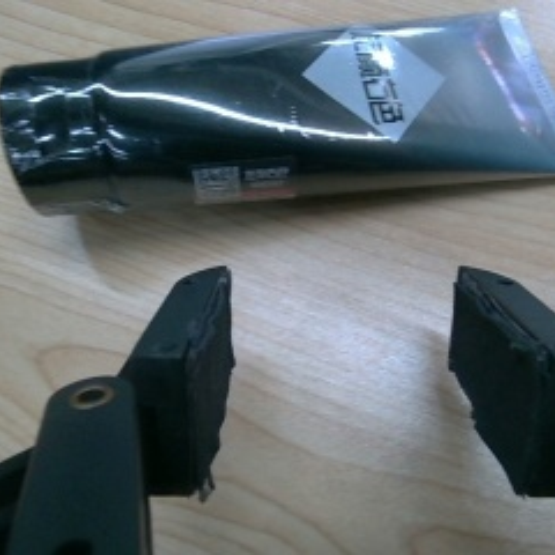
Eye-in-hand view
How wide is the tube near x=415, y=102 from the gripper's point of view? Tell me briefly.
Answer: Side to side, the width of the tube near x=415, y=102 is about 4.3 centimeters.
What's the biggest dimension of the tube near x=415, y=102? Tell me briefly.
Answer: A ruler laid along the tube near x=415, y=102 would read about 14.6 centimeters.
